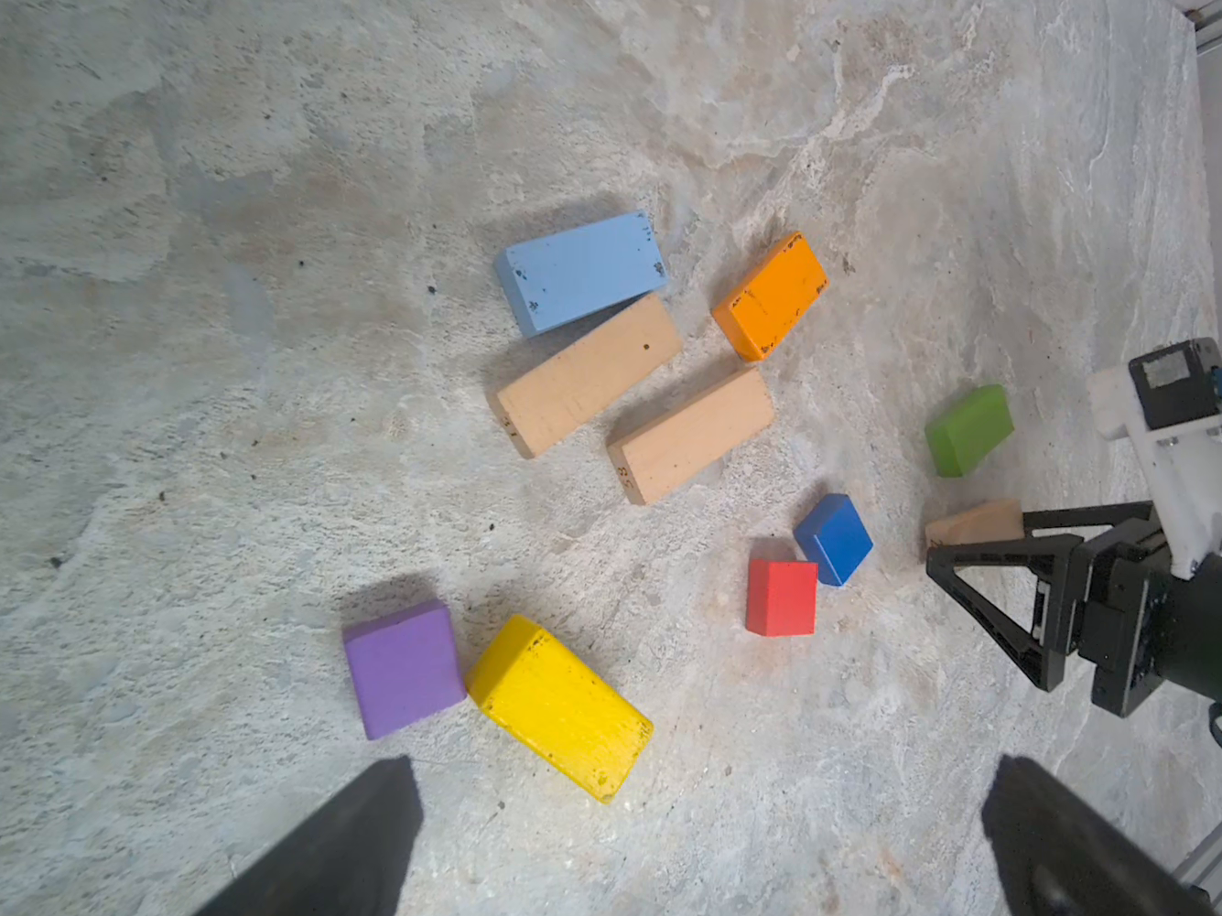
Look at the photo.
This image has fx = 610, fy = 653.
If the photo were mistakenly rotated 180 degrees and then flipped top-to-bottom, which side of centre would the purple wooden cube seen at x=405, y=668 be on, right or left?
right
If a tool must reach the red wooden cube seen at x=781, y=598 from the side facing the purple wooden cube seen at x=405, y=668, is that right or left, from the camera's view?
left
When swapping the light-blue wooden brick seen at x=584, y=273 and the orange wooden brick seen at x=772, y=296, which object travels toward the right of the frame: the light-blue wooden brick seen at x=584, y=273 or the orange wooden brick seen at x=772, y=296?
the light-blue wooden brick
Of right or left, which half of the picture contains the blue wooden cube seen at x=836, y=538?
right
